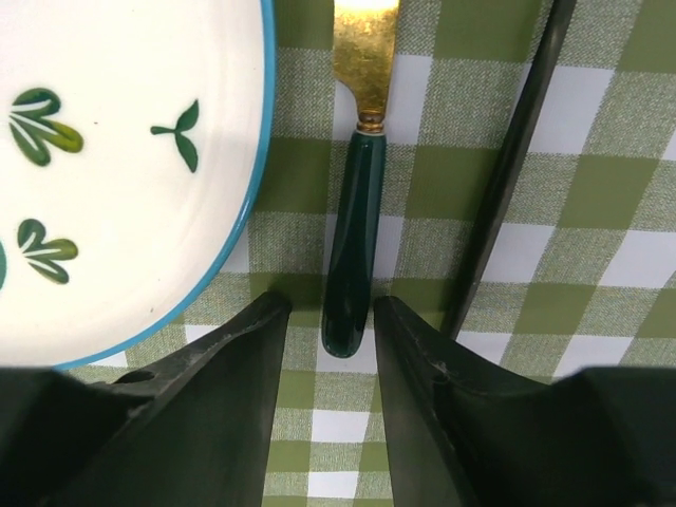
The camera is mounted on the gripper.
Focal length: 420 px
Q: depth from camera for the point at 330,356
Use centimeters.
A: 16.4cm
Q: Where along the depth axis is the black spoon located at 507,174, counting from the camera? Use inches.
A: 4.7in
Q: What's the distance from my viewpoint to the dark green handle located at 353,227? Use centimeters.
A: 12.6cm
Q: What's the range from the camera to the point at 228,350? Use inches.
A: 3.5in
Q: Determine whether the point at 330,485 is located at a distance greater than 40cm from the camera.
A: no
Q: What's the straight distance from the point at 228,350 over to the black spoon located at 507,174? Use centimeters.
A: 9.0cm
